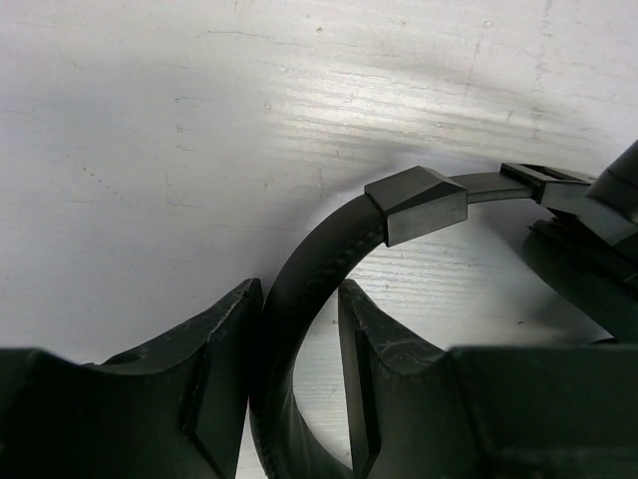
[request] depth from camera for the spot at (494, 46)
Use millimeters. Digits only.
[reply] 137
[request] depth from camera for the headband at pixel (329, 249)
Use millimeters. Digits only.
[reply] 114
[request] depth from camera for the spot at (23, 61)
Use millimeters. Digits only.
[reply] 115
